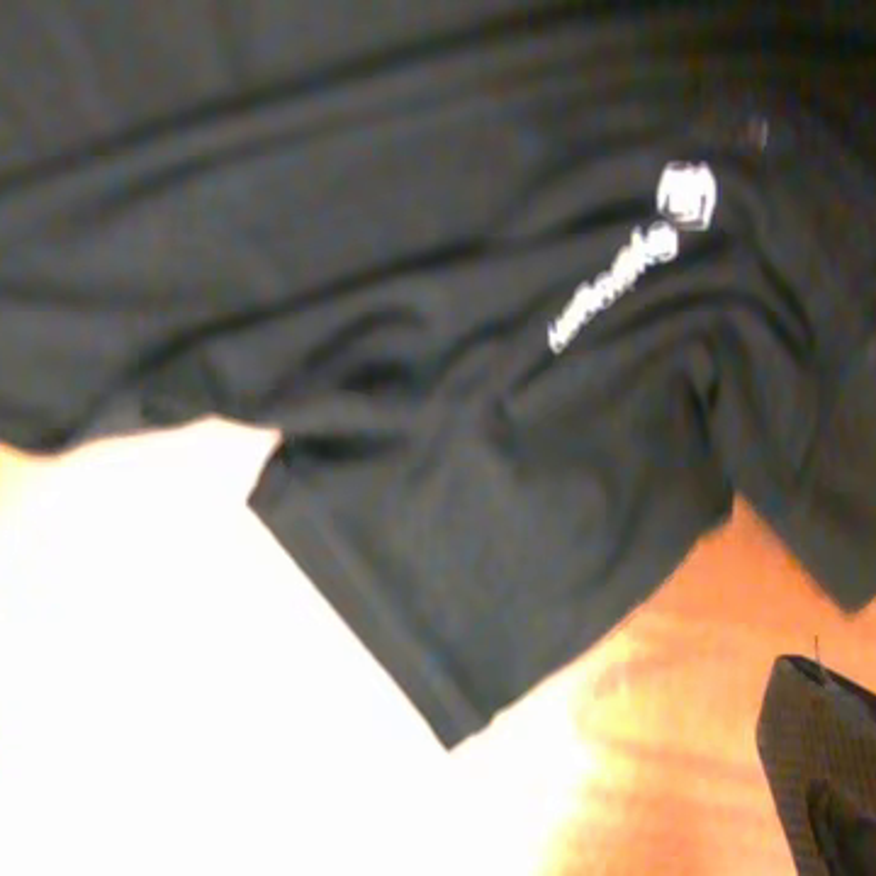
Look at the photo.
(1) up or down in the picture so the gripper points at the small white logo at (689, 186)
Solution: up
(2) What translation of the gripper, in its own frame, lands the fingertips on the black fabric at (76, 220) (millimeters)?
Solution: 124 mm left, 15 mm up, 269 mm forward
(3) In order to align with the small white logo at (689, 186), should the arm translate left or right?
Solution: right
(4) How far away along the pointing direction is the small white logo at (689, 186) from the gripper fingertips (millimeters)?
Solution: ~252 mm
